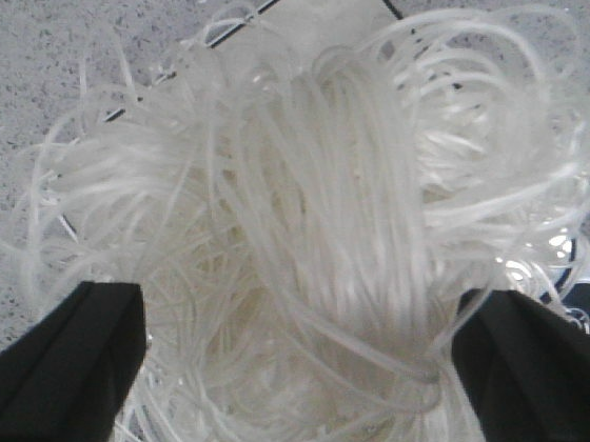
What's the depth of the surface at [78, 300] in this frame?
3.8 inches
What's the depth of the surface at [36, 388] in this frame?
3.0 inches
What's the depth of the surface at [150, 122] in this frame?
6.1 inches
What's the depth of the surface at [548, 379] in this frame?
3.2 inches
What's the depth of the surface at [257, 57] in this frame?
7.3 inches
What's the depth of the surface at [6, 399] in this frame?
2.9 inches
